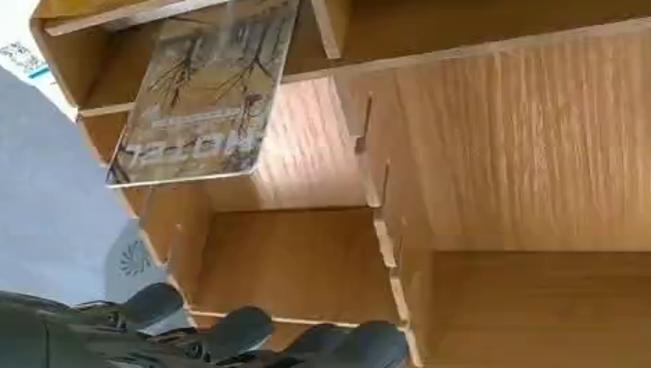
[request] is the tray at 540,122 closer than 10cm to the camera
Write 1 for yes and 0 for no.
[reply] 0
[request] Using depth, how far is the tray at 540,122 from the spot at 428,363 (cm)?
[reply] 9.8cm.
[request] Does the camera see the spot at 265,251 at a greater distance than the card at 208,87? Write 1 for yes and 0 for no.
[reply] 1
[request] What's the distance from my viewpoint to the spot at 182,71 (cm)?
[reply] 19.0cm.
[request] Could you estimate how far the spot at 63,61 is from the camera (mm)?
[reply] 197mm.
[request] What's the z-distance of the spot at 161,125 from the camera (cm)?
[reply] 18.0cm.
